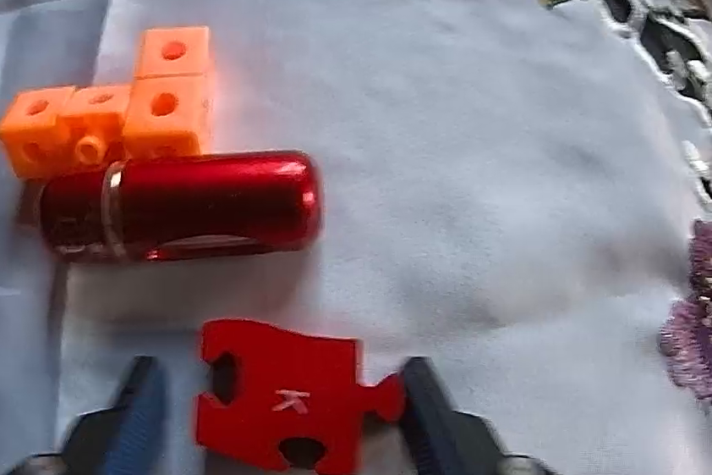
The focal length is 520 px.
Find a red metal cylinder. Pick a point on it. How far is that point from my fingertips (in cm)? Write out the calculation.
Where the fingertips would meet: at (283, 375), depth ≈ 12.9 cm
Red metal cylinder: at (214, 206), depth ≈ 12.0 cm
Ahead = object depth - fingertip depth = 12.0 - 12.9 = -0.9 cm
Right of the fingertips ≈ -1.6 cm
Down from the fingertips ≈ -4.2 cm
Straight-line distance = √(ahead² + right² + down²) = √((-0.9)² + (-1.6)² + (-4.2)²) = 4.6 cm
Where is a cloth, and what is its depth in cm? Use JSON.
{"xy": [557, 64], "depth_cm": 15.1}
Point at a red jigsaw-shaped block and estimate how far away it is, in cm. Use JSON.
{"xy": [298, 385], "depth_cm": 10.4}
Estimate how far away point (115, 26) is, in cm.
16.7
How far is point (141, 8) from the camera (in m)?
0.170
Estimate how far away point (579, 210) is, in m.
0.133
